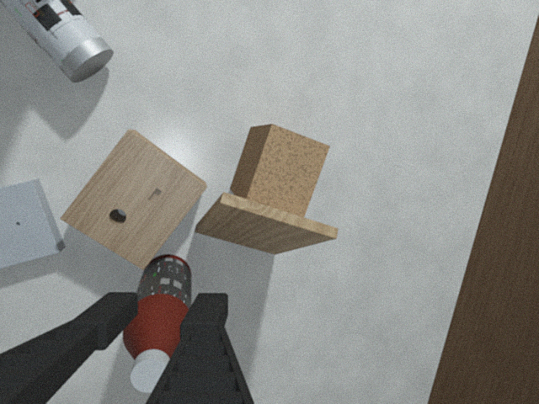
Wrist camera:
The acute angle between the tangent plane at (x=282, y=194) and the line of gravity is 90 degrees.
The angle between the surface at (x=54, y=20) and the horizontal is 7 degrees.
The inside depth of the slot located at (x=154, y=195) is 0.5 centimetres.
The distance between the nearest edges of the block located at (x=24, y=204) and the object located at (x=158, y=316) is 9.9 centimetres.
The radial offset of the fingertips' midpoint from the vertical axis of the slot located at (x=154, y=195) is 3.6 centimetres.
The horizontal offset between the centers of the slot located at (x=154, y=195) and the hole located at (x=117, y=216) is 4.8 centimetres.
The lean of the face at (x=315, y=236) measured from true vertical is 27 degrees.
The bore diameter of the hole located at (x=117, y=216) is 1.9 centimetres.
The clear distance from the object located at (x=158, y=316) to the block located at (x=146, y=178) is 0.6 centimetres.
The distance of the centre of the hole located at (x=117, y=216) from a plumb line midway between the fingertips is 8.4 centimetres.
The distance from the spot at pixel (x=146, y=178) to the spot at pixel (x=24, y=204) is 14.5 centimetres.
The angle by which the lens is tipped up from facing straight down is 16 degrees.
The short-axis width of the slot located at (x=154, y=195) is 0.7 centimetres.
